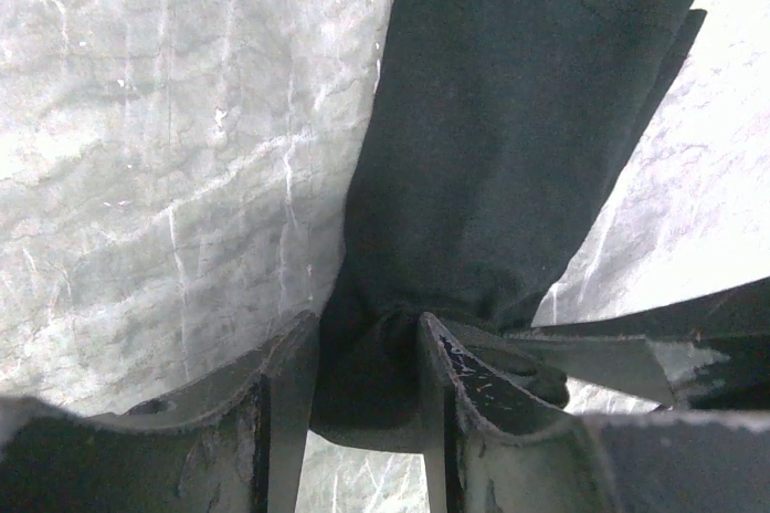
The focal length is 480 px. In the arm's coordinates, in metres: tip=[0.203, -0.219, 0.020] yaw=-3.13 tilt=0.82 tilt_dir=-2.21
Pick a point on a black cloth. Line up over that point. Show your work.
Black cloth: at (526, 82)
Spot straight below the gripper: (363, 318)
Gap right in the picture ≈ 0.051 m
Gap up in the picture ≈ 0.071 m
Picture right, in the arm's axes = (cos(yaw), sin(yaw)) = (cos(-3.13), sin(-3.13)) = (-1.000, -0.012)
Picture up, in the arm's axes = (-sin(yaw), cos(yaw)) = (0.012, -1.000)
Move = gap right · picture right + gap up · picture up = 0.051 · (-1.000, -0.012) + 0.071 · (0.012, -1.000) = (-0.050, -0.072) m
Goal = tip + move = (0.203, -0.219) + (-0.050, -0.072) = (0.153, -0.291) m
Length of the move = √((-0.050)² + (-0.072)²) = 0.088 m
Lined up before the move (within 0.02 m)? 0.088 ≥ 0.02, so no
